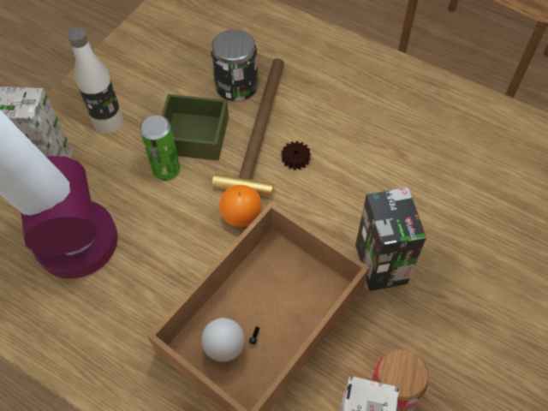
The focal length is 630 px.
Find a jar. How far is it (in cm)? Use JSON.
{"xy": [403, 376], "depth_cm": 87.6}
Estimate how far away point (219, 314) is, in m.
1.041
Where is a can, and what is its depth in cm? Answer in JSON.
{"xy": [160, 147], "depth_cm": 109.4}
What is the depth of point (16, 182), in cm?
87.3
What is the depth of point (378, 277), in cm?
102.2
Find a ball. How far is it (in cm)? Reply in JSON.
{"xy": [223, 340], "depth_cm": 95.1}
